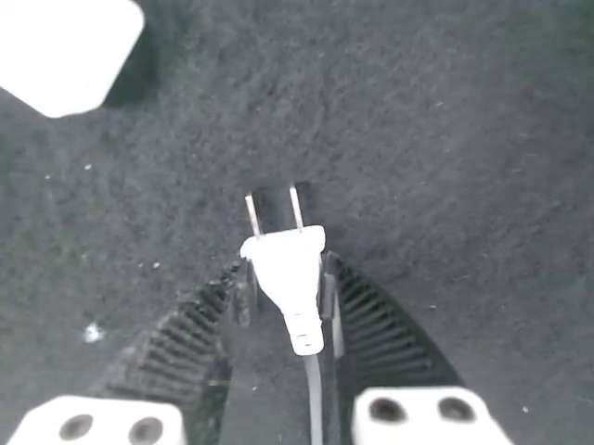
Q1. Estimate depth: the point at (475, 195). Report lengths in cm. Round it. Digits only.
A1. 12

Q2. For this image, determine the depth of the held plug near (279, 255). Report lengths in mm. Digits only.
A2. 119

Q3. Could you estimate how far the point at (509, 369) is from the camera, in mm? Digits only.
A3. 148

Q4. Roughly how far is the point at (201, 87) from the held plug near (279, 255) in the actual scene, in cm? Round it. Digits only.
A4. 5

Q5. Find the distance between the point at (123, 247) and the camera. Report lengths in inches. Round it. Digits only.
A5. 5

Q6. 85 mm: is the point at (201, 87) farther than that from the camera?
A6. yes

